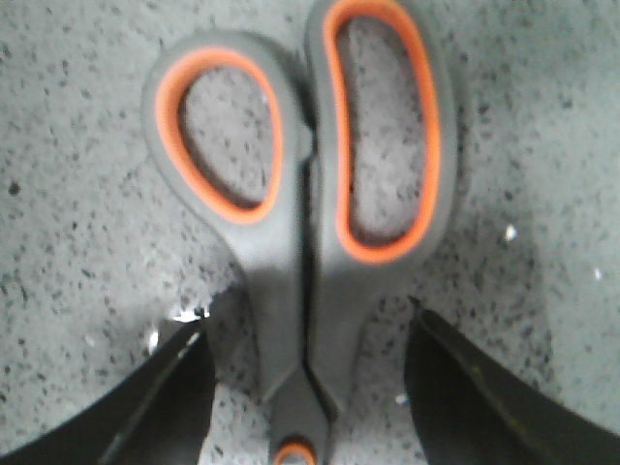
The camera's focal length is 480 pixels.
(1) Depth to the surface at x=449, y=46, please.
Solution: 12 centimetres
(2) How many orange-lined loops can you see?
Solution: Two loops.
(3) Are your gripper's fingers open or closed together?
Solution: They are open, with a gap between them.
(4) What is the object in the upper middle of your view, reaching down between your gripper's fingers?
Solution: It is a pair of grey and orange scissors.
